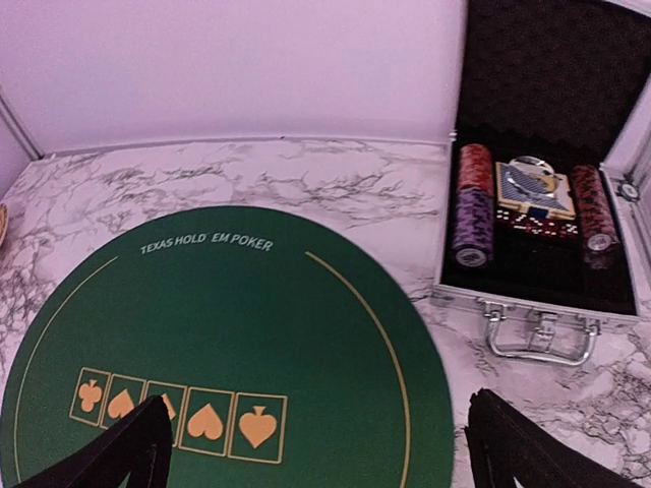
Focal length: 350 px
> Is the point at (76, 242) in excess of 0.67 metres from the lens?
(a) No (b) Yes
a
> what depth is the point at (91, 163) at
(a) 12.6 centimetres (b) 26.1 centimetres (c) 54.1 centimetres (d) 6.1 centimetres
c
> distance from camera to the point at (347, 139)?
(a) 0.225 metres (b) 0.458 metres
b
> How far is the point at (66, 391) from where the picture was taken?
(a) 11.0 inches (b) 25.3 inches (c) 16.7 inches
a
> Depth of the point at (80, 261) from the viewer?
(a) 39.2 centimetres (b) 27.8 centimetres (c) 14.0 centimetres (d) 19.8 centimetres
a
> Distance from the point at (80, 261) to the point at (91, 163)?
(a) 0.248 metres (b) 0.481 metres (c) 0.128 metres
a
